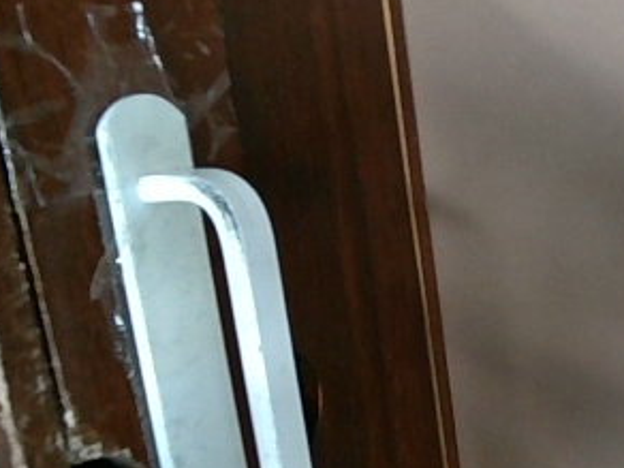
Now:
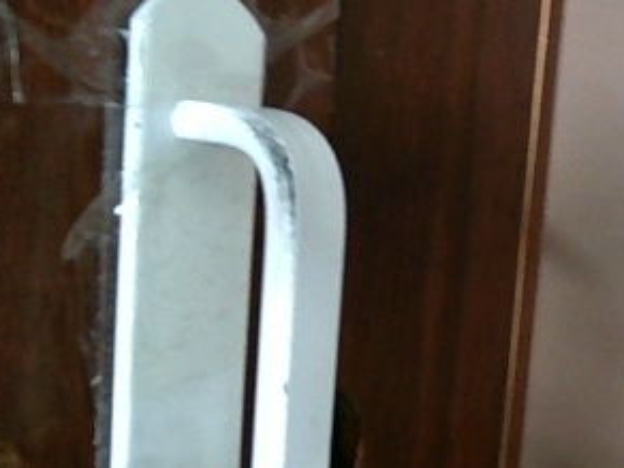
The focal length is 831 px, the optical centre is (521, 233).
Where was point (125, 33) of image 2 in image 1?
[94, 141]
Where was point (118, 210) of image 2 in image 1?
[118, 260]
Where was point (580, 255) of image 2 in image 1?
[460, 209]
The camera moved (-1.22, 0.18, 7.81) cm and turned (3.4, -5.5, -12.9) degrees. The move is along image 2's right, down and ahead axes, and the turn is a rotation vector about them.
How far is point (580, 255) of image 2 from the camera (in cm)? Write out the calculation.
Match in image 1: (460, 209)
Lens distortion: small
Without the rotation = (460, 209) rotated by (-3.4, 5.5, 12.9) degrees = (541, 254)
Disparity in x = 541 - 580 = -39 px
Pixels from centre = 541 - 521 = 20 px
Depth = (focal length * move right - pixels from centre * move ahead) / disparity = (831 * (-1.22) - 20 * 7.81) / (-39) = (-1013.82 - 156.2) / (-39) = -1170.02 / (-39) = 30.0 cm
